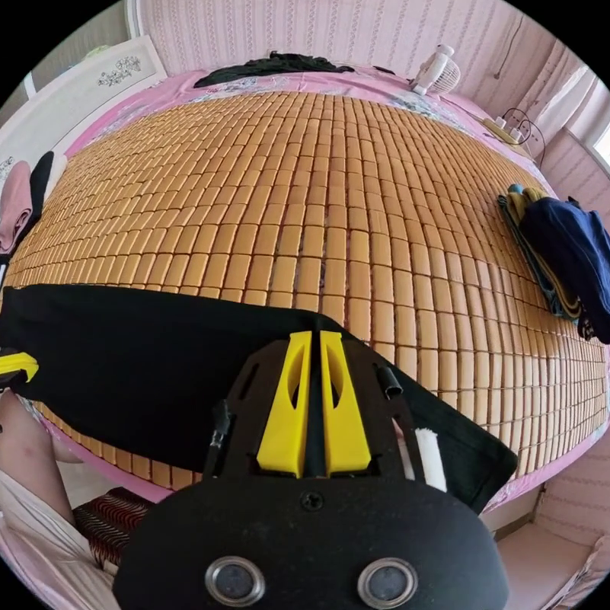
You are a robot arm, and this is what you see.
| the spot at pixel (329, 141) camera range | 41 centimetres. |
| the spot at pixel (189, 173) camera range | 37 centimetres. |
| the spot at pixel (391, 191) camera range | 34 centimetres. |
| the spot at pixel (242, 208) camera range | 32 centimetres. |
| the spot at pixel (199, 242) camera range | 29 centimetres. |
